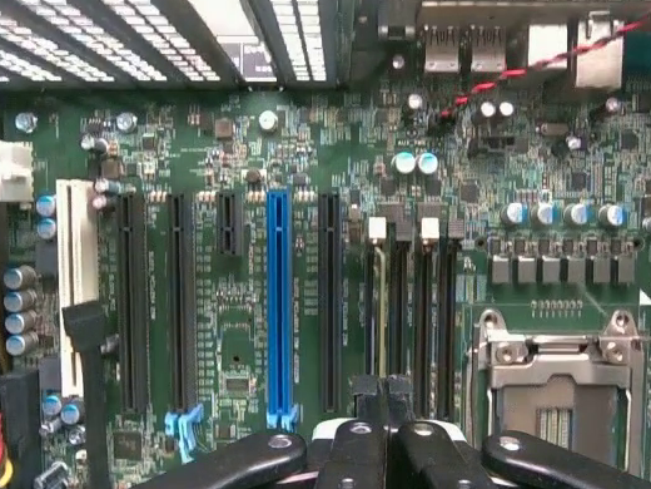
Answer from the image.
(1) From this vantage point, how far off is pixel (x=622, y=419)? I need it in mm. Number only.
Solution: 204
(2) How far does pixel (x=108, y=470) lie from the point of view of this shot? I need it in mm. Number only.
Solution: 211
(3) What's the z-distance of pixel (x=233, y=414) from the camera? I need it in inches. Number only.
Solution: 8.3
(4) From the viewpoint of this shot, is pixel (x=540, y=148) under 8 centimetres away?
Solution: no
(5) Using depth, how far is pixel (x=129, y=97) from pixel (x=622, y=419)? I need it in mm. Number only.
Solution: 248
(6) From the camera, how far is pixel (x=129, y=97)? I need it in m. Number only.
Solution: 0.205
